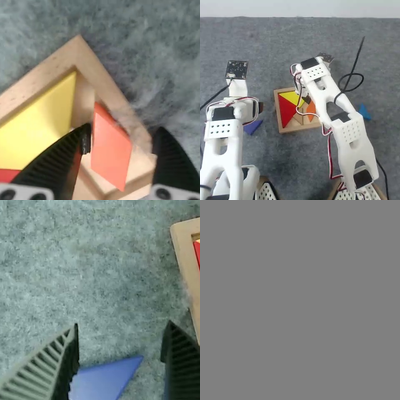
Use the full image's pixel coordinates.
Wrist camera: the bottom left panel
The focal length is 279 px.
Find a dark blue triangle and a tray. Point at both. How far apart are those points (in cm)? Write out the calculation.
Dark blue triangle: at (103, 385), depth ~ 17.9 cm
Tray: at (181, 250), depth ~ 18.8 cm
Gap in the image plane ~ 10.2 cm
Depth gap = 18.8 - 17.9 = 0.9 cm
Distance = sqrt(gap in the image plane**2 + depth gap**2) = sqrt(10.2**2 + 0.9**2) = 10.2 cm
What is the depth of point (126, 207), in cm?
19.4
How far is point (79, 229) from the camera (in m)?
0.19
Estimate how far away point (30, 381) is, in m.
0.10
